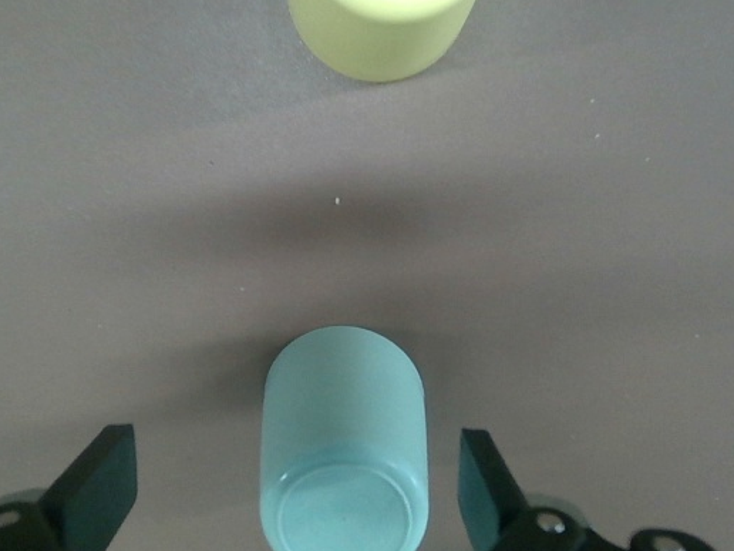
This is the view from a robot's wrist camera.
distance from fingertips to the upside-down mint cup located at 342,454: 2.0 centimeters.
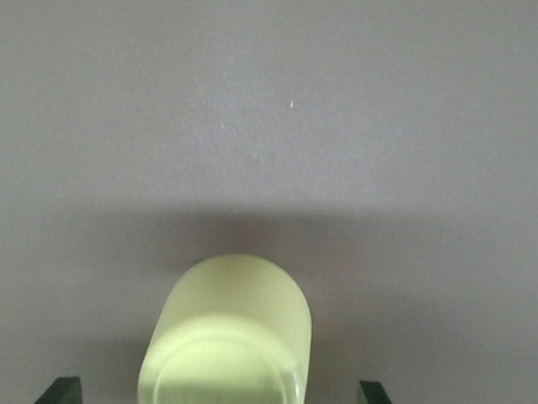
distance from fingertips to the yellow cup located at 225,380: 1.4 centimeters.
